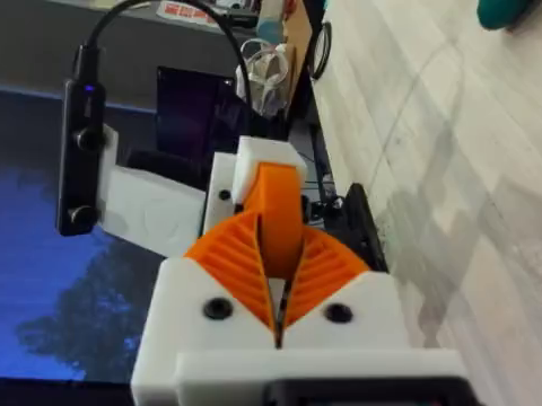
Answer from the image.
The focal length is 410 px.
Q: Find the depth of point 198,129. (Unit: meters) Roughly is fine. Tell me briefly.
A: Point 198,129 sits about 2.1 metres away.
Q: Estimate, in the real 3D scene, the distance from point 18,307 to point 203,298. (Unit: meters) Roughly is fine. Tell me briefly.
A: Just about 2.4 metres.
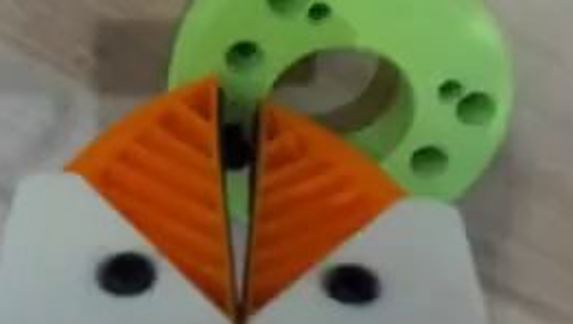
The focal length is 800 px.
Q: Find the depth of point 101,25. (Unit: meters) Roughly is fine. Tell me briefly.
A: Point 101,25 sits about 0.2 metres away.
